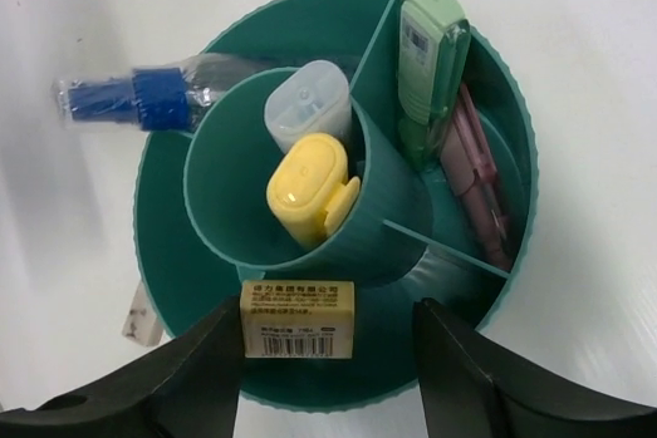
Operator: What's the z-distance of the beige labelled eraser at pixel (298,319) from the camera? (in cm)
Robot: 13.7 cm.
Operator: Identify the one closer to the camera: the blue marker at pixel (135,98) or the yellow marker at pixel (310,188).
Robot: The yellow marker.
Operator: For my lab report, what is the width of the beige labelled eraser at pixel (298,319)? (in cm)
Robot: 3.1 cm.
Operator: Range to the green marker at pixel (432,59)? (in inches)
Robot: 6.2 in.
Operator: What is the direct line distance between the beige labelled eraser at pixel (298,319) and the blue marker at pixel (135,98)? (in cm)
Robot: 9.9 cm.
